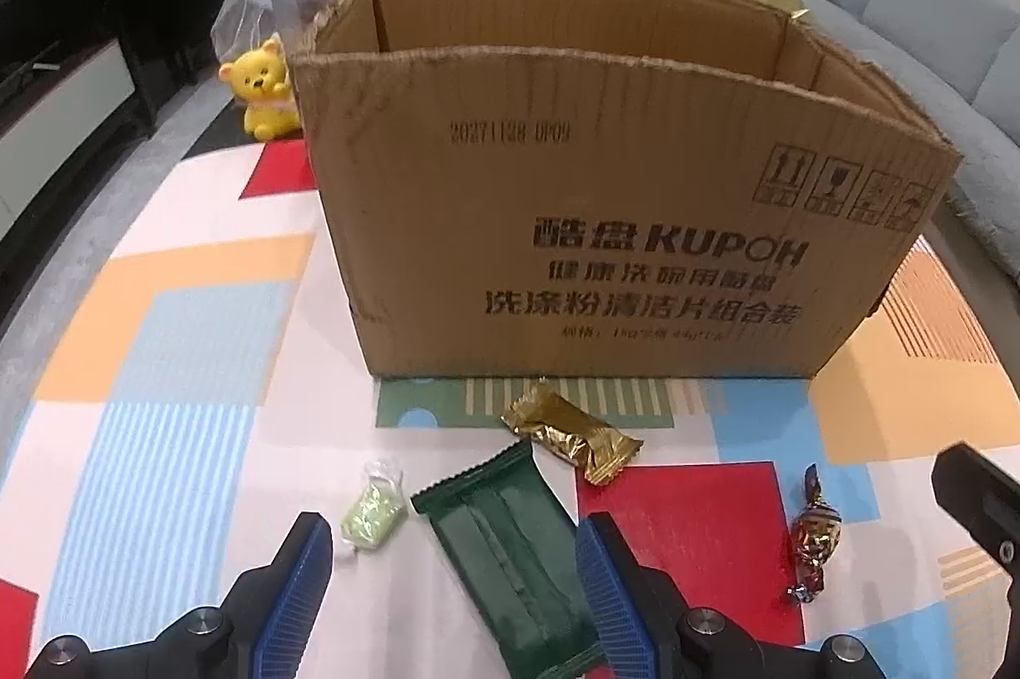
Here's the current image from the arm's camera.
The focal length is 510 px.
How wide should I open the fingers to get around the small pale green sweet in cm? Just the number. 2.0
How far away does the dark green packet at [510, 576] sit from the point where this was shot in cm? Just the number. 17.6
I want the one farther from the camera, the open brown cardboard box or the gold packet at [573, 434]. gold packet
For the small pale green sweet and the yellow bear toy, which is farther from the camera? yellow bear toy
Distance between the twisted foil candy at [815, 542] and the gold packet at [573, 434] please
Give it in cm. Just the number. 11.5
